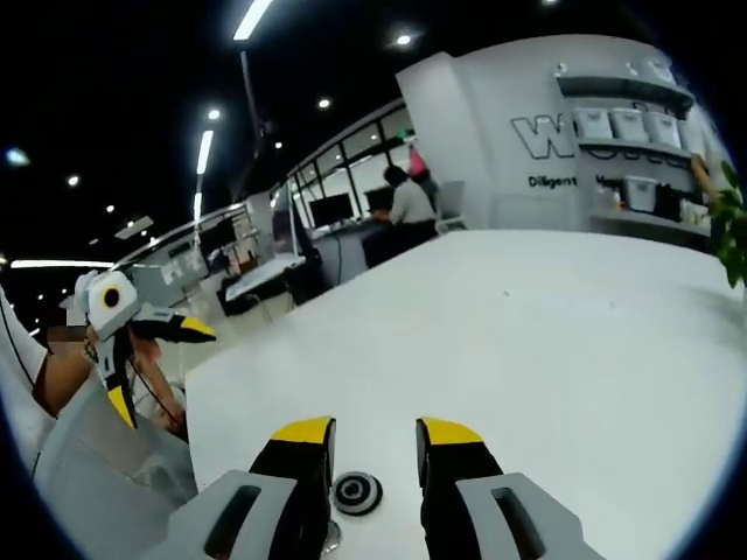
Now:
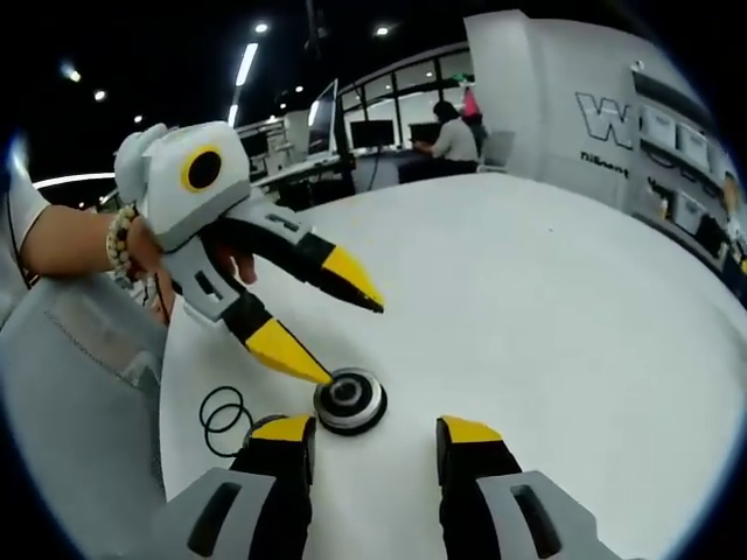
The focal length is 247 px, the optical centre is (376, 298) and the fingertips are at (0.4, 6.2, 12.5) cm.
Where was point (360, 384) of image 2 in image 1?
[361, 483]
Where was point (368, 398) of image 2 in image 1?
[368, 490]
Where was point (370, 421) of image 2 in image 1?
[372, 505]
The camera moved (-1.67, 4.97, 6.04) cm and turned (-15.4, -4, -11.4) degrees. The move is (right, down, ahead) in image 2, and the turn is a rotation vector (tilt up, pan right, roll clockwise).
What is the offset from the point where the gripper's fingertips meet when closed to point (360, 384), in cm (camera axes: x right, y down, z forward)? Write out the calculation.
Same point in image 1: (361, 483)
Lens distortion: too large to triangulate
Estimated depth ≈ 14.1 cm
Right of the camera ≈ -1.0 cm
Down from the camera ≈ 5.1 cm
Offset = (right, down, depth) − fingertips = (-1.0, 5.1, 14.1) − (0.4, 6.2, 12.5) = (-1.4, -1.1, 1.6) cm
Between the fingers? no
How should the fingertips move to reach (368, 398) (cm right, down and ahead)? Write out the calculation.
Same point in image 1: (368, 490)
Lens distortion: too large to triangulate
Estimated depth ≈ 13.3 cm
Right of the camera ≈ -0.5 cm
Down from the camera ≈ 5.7 cm
Offset = (right, down, depth) − fingertips = (-0.5, 5.7, 13.3) − (0.4, 6.2, 12.5) = (-0.9, -0.5, 0.8) cm
Between the fingers? maybe
